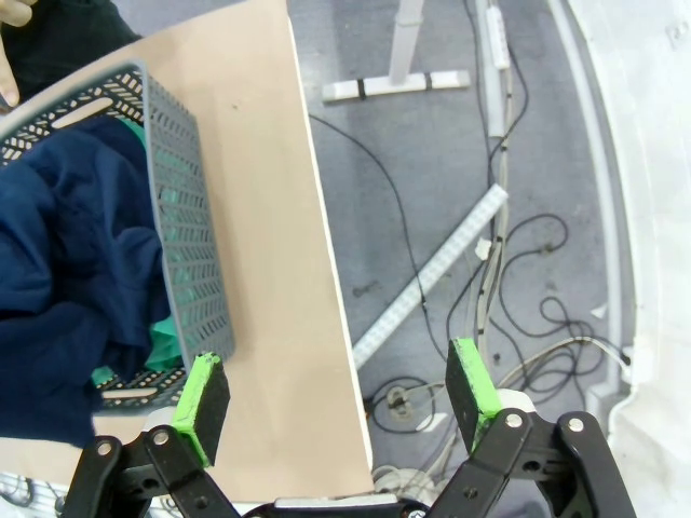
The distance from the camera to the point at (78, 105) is 0.30 m.
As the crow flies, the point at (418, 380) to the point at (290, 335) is 1.02 m.
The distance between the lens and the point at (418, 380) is 1.31 m.
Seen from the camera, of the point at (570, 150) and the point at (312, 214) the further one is the point at (570, 150).
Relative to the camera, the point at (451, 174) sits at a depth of 1.26 m.
